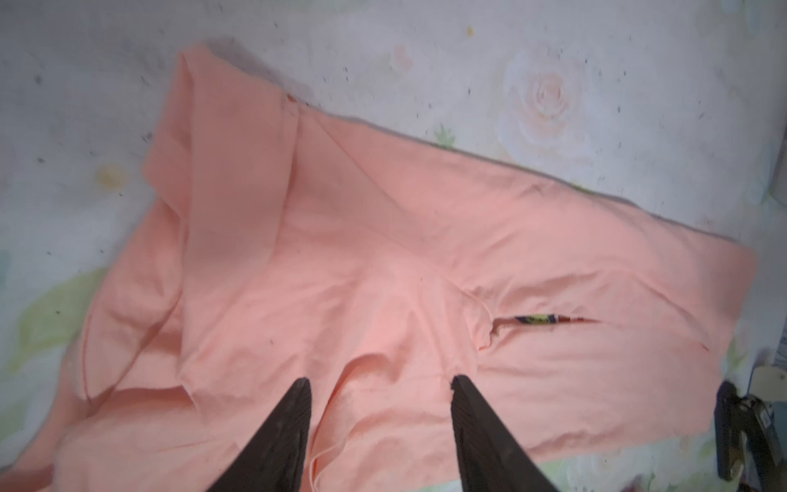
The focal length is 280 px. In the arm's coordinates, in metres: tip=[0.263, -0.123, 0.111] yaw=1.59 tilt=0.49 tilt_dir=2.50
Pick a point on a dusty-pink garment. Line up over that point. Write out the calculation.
Dusty-pink garment: pixel (337, 253)
Where the gripper would land: (339, 313)
Error right in the picture ≈ 0.000 m
Error up in the picture ≈ 0.035 m
Picture right, in the arm's axes = (cos(yaw), sin(yaw)) = (cos(1.59), sin(1.59)) = (-0.019, 1.000)
Picture up, in the arm's axes = (-sin(yaw), cos(yaw)) = (-1.000, -0.019)
Move = error right × picture right + error up × picture up = 0.000 × (-0.019, 1.000) + 0.035 × (-1.000, -0.019) = (-0.035, -0.001) m
Target = tip + move = (0.263, -0.123) + (-0.035, -0.001) = (0.228, -0.124) m
Distance to move = √((-0.035)² + (-0.001)²) = 0.035 m
Already lined up (within 0.02 m)? 0.035 ≥ 0.02, so no
